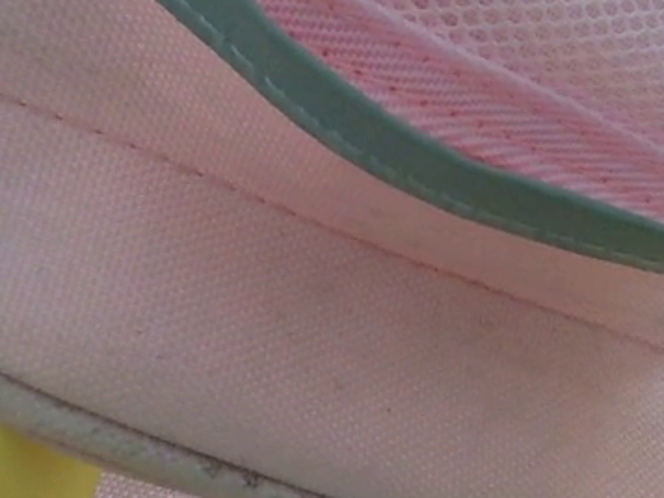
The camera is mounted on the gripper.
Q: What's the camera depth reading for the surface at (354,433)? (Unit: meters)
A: 0.097 metres.
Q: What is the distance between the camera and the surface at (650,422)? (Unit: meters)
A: 0.105 metres.
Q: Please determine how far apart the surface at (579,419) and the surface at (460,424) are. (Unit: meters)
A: 0.018 metres.
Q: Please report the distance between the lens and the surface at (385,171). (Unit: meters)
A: 0.094 metres.
